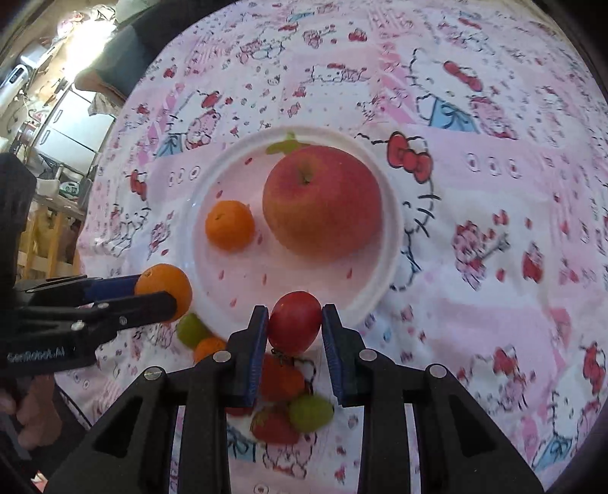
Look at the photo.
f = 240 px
In real life, the bigger of the strawberry at (271, 426) and the red apple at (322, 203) is the red apple.
Vertical direction in the photo, the strawberry at (271, 426) to the red apple: up.
Given the location of the red apple at (322, 203), the move that brings the red round fruit at (294, 325) there in camera terms is 15 millimetres right, 64 millimetres up and 12 millimetres forward.
